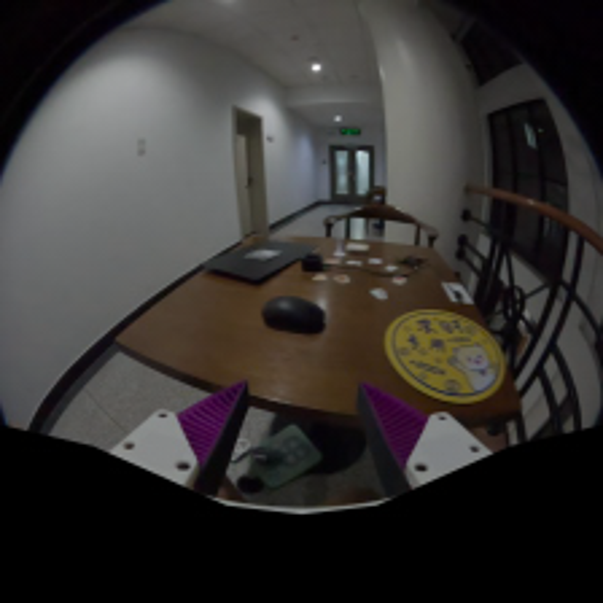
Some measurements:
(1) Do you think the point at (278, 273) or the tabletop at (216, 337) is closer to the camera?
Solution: the tabletop at (216, 337)
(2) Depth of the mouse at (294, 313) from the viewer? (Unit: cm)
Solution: 32.2 cm
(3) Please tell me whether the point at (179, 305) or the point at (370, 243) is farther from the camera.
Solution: the point at (370, 243)
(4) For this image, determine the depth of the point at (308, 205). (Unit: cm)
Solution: 532.4 cm
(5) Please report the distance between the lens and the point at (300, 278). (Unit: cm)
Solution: 48.1 cm
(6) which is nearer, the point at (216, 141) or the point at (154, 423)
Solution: the point at (154, 423)
